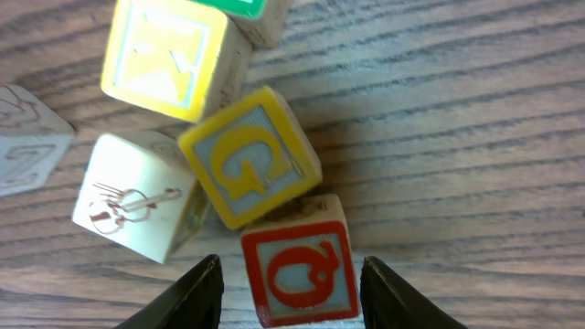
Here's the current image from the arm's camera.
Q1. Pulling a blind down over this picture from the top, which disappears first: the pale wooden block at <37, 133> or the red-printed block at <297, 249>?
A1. the pale wooden block

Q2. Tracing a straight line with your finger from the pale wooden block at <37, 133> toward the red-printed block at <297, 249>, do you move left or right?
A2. right

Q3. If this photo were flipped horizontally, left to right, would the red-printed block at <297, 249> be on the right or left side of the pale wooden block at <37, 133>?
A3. left

